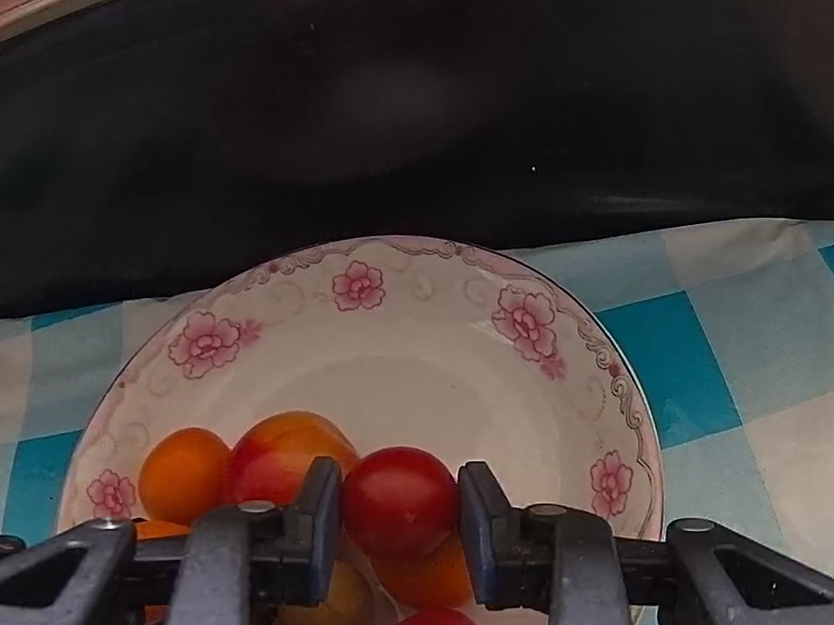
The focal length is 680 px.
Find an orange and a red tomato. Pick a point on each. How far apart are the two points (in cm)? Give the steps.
Orange: at (179, 481), depth: about 19.3 cm
Red tomato: at (401, 497), depth: about 13.1 cm
Difference in the image plane: about 6.8 cm
Depth difference = 19.3 - 13.1 = 6.2 cm
Distance = sqrt(difference in the image plane^2 + depth difference^2) = sqrt(6.8^2 + 6.2^2) = 9.2 cm
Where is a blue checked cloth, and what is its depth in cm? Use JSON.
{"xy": [817, 399], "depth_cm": 18.4}
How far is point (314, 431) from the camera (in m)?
0.183
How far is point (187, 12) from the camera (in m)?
0.168
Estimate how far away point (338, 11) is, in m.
0.173
